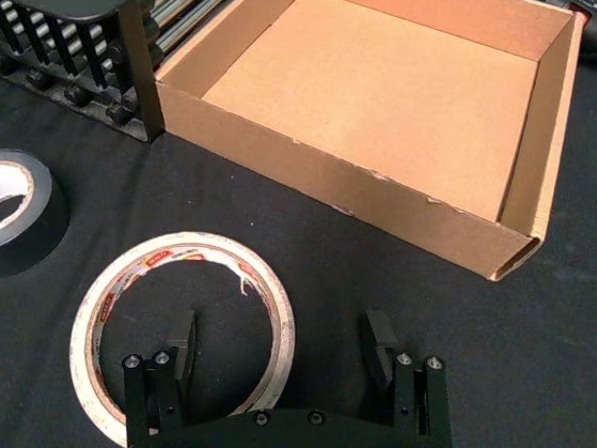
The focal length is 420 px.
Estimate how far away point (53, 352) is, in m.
0.175
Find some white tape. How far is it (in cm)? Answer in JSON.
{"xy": [183, 245], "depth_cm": 20.1}
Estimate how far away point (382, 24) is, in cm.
33.0
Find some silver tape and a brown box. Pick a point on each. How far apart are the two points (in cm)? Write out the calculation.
Silver tape: pixel (42, 215), depth: about 18.8 cm
Brown box: pixel (380, 95), depth: about 27.8 cm
Gap across the image: about 19.2 cm
Depth gap = 27.8 - 18.8 = 9.0 cm
Total distance = sqrt(gap across the image^2 + depth gap^2) = sqrt(19.2^2 + 9.0^2) = 21.2 cm
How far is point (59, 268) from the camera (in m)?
0.197
